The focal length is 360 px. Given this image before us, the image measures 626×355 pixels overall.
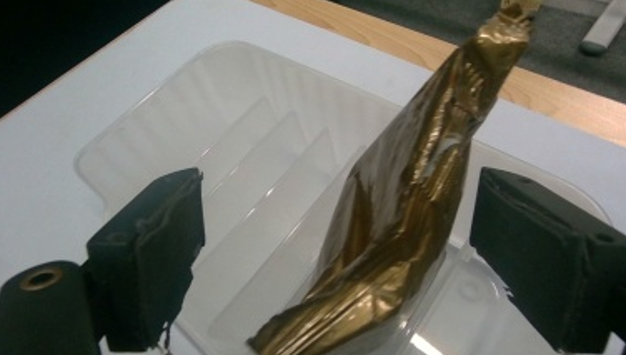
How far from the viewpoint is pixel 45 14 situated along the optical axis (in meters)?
0.430

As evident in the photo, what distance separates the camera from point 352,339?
0.254ft

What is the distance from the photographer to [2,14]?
1.323 feet

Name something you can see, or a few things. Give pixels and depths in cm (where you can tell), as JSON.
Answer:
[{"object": "clear plastic tray", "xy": [230, 135]}, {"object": "gold foil pouch", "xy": [405, 210], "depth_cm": 8.2}]

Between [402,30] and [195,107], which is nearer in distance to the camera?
[195,107]

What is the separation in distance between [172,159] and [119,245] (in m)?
0.194

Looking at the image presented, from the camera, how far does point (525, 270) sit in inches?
3.07

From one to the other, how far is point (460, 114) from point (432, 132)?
0.042 ft

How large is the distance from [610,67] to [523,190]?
1.357m

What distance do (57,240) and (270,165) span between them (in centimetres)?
18.5

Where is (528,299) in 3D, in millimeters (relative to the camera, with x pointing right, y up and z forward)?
(46, -26, 78)

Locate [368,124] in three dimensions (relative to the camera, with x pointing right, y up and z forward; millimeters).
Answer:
(31, 30, 204)

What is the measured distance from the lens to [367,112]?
19.9 centimetres

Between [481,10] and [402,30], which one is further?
[481,10]

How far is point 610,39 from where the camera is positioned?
108.4 centimetres

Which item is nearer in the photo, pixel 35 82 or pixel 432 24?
pixel 35 82

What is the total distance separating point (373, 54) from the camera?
34.3 centimetres

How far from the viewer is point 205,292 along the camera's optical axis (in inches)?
8.98
